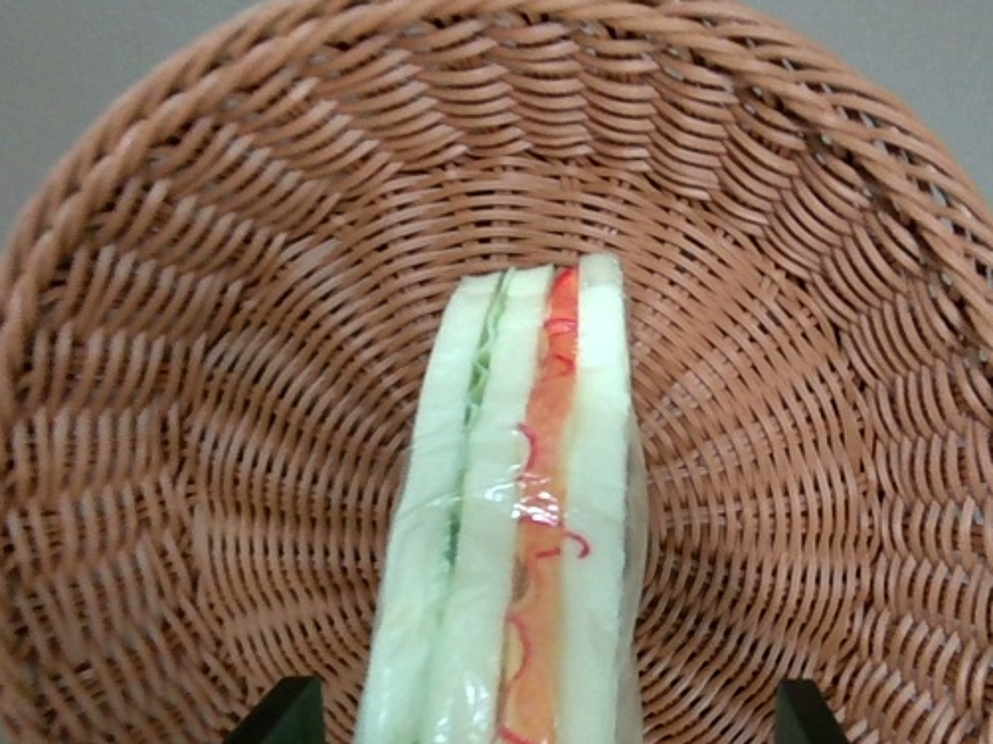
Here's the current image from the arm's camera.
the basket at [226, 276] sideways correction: left: 10.1 centimetres
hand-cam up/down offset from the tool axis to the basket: up: 9.0 centimetres
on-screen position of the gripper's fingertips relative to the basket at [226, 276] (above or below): below
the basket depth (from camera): 22.5 centimetres
